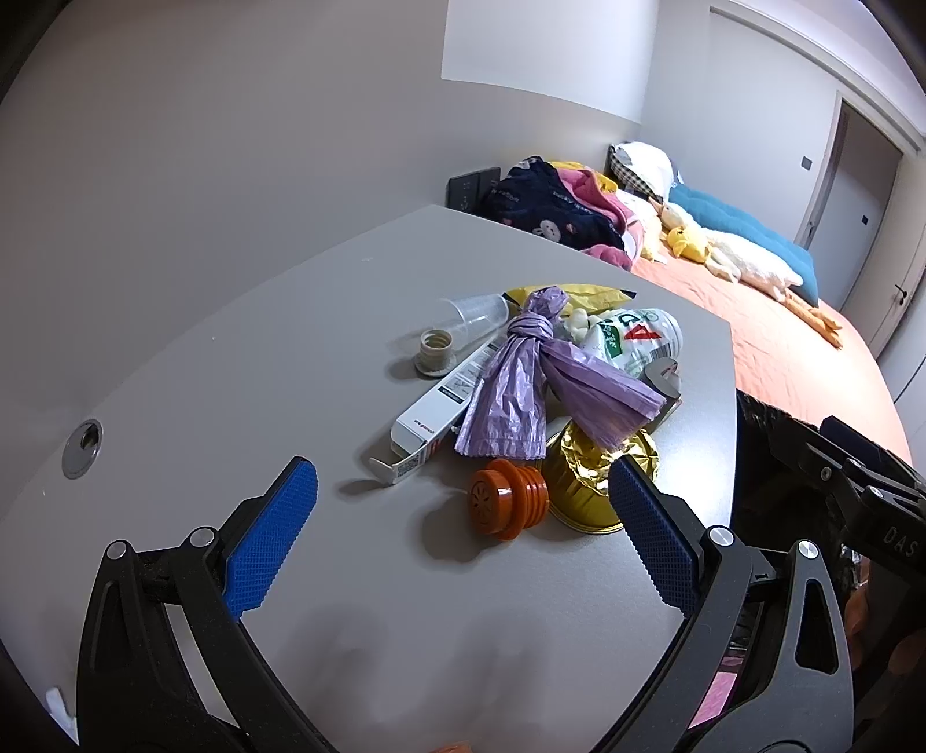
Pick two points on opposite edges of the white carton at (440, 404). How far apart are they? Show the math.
Physical span ≈ 2.7 cm
Edge pixels: (426, 393), (459, 418)
Span in the image = √((459 − 426)² + (418 − 393)²) = 41 px
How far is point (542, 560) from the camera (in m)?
0.18
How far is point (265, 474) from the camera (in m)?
0.20
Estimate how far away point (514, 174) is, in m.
0.62
